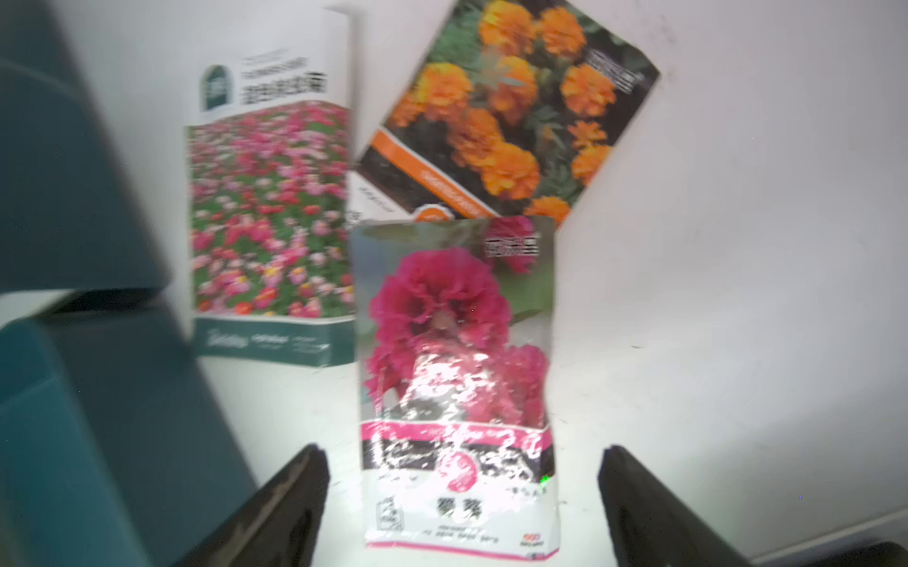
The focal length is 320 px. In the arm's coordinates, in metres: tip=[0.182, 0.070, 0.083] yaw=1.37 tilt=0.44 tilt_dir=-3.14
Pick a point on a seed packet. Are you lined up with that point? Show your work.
Seed packet: pixel (457, 369)
Going straight down, the gripper lands at: (469, 377)
Error right in the picture ≈ -0.006 m
Error up in the picture ≈ 0.004 m
Picture right, in the arm's axes = (cos(yaw), sin(yaw)) = (cos(1.37), sin(1.37)) = (0.199, 0.980)
Picture up, in the arm's axes = (-sin(yaw), cos(yaw)) = (-0.980, 0.199)
Move = error right · picture right + error up · picture up = -0.006 · (0.199, 0.980) + 0.004 · (-0.980, 0.199) = (-0.005, -0.005) m
Target = tip + move = (0.182, 0.070) + (-0.005, -0.005) = (0.177, 0.065) m
Distance to move = √((-0.005)² + (-0.005)²) = 0.007 m
Lined up (within 0.02 m)? 0.007 < 0.02, so yes
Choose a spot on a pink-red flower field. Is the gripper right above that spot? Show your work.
Pink-red flower field: pixel (271, 212)
Going straight down, the gripper lands at: (469, 377)
Error right in the picture ≈ -0.109 m
Error up in the picture ≈ 0.083 m
Picture right, in the arm's axes = (cos(yaw), sin(yaw)) = (cos(1.37), sin(1.37)) = (0.199, 0.980)
Picture up, in the arm's axes = (-sin(yaw), cos(yaw)) = (-0.980, 0.199)
Move = error right · picture right + error up · picture up = -0.109 · (0.199, 0.980) + 0.083 · (-0.980, 0.199) = (-0.103, -0.090) m
Target = tip + move = (0.182, 0.070) + (-0.103, -0.090) = (0.079, -0.020) m
Distance to move = √((-0.103)² + (-0.090)²) = 0.137 m
Lined up (within 0.02 m)? 0.137 ≥ 0.02, so no
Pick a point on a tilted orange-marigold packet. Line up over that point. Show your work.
Tilted orange-marigold packet: pixel (511, 114)
Going straight down, the gripper lands at: (469, 377)
Error right in the picture ≈ 0.021 m
Error up in the picture ≈ 0.130 m
Picture right, in the arm's axes = (cos(yaw), sin(yaw)) = (cos(1.37), sin(1.37)) = (0.199, 0.980)
Picture up, in the arm's axes = (-sin(yaw), cos(yaw)) = (-0.980, 0.199)
Move = error right · picture right + error up · picture up = 0.021 · (0.199, 0.980) + 0.130 · (-0.980, 0.199) = (-0.123, 0.046) m
Target = tip + move = (0.182, 0.070) + (-0.123, 0.046) = (0.059, 0.116) m
Distance to move = √((-0.123)² + 0.046²) = 0.131 m
Lined up already (within 0.02 m)? 0.131 ≥ 0.02, so no
